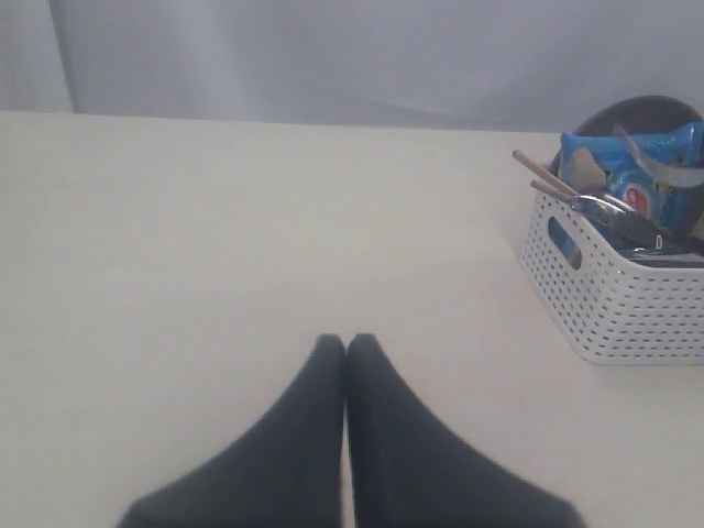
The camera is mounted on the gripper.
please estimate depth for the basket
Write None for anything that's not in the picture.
32.6 centimeters
